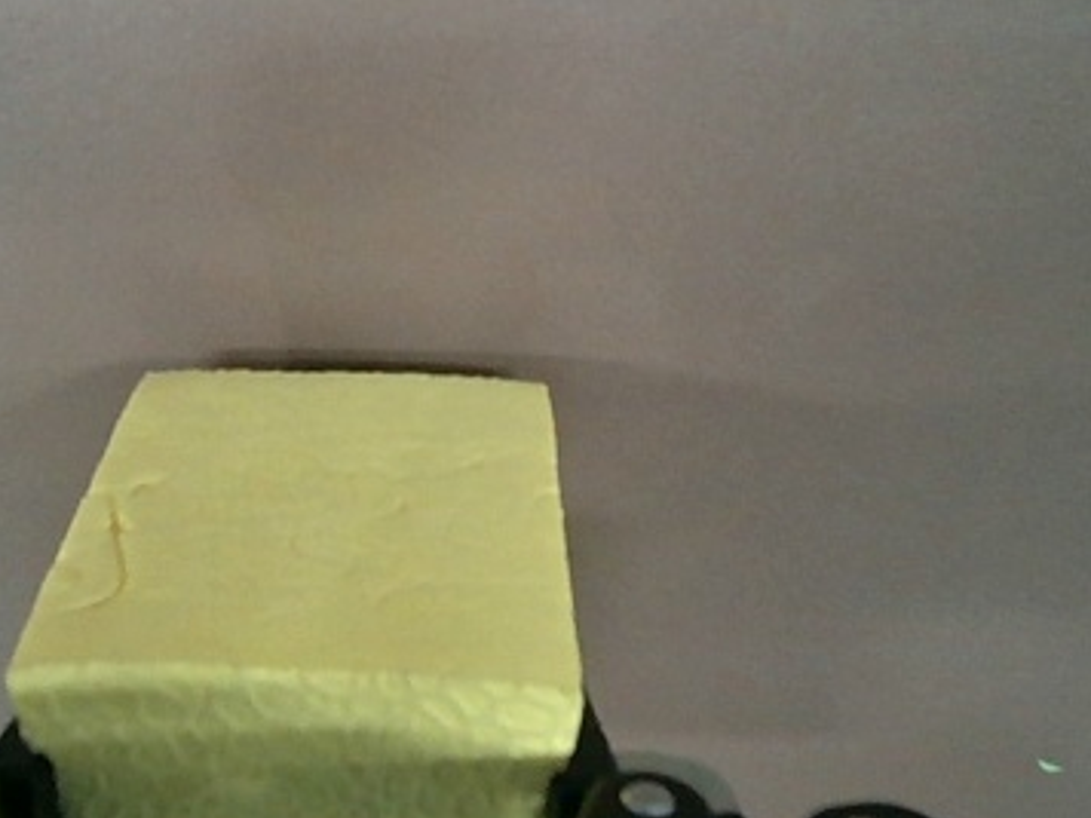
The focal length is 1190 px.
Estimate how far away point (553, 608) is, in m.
0.12
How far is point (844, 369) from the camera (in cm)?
17.5
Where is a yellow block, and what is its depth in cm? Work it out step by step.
Location: (295, 678)
Edges: (10, 684), (580, 684)
Apparent size = 580 - 10 = 570 px
True size ≈ 5.6 cm
Depth = focal length · true size / apparent size = 1190 · 5.6 / 570 = 11.7 cm
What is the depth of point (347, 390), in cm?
16.4
